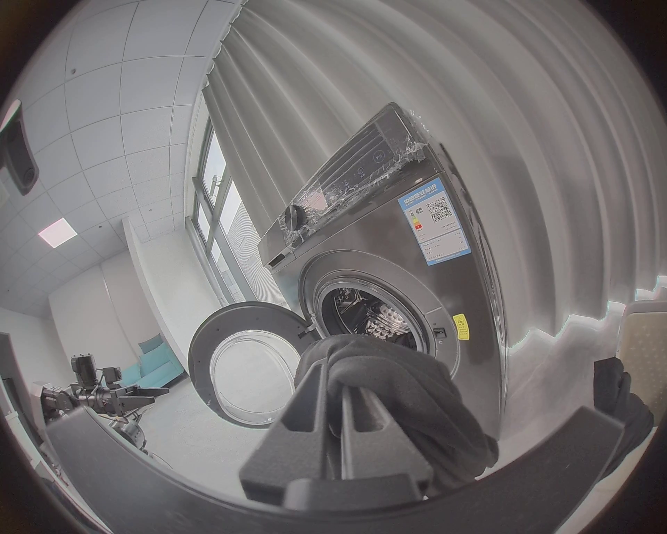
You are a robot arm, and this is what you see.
The actual distance between the surface at <183, 191> and the surface at <343, 188> is close to 141 in.
From the viewpoint of this photo, the surface at <203, 270> is 129 in away.
The surface at <294, 104> and the surface at <196, 383> differ in depth, and the closer of them is the surface at <196, 383>.
